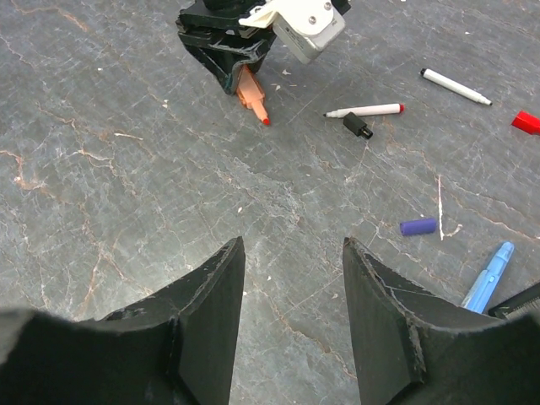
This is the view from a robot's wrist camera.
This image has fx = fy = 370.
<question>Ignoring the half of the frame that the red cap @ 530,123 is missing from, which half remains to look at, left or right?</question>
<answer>right</answer>
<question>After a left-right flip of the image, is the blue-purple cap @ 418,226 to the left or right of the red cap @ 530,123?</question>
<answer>right</answer>
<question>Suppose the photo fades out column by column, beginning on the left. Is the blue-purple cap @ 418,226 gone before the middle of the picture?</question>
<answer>no</answer>
